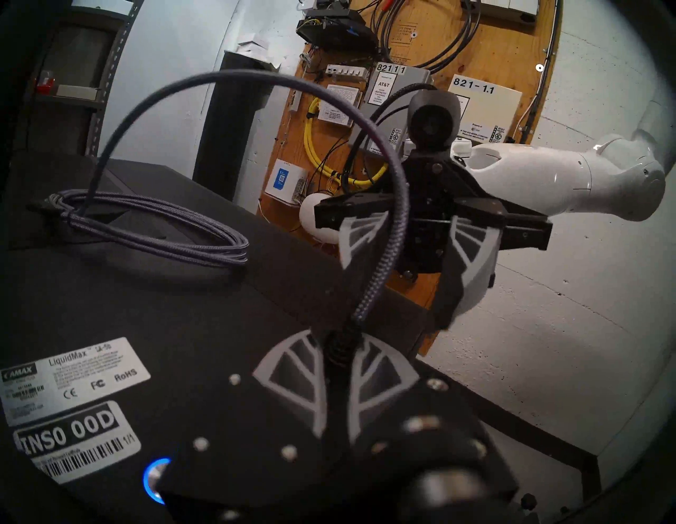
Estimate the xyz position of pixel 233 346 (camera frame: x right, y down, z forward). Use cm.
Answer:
(-5.7, 4.9, 13.8)

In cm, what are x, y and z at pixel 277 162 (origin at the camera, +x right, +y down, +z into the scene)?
(-31.8, -52.7, 136.1)

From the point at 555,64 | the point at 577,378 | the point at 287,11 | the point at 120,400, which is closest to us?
the point at 120,400

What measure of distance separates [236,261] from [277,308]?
6.3cm

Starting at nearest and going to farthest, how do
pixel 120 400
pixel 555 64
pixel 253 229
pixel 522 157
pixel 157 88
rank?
1. pixel 120 400
2. pixel 522 157
3. pixel 253 229
4. pixel 555 64
5. pixel 157 88

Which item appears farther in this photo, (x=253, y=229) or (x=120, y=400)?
(x=253, y=229)

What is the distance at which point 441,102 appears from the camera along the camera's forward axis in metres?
0.14

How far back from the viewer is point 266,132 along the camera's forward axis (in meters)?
1.49

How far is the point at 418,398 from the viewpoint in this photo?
0.230 ft

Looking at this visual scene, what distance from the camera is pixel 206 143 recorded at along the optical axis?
142.0 centimetres

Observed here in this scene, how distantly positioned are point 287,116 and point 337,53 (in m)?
0.41

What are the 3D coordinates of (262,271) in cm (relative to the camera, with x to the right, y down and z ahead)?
(-6.8, 1.1, 23.6)

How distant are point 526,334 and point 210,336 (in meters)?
1.19

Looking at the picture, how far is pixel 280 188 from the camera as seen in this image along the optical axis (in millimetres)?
1335

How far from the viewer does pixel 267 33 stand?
140.2 cm

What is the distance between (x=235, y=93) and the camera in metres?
1.33

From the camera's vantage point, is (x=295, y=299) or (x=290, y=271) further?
(x=290, y=271)

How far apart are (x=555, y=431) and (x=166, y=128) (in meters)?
2.56

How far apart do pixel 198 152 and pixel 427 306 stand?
1.53m

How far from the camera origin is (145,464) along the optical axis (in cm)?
6.7

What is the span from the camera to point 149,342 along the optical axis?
0.382 ft

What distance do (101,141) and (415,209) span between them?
1.68 m

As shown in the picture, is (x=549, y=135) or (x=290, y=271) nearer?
(x=290, y=271)
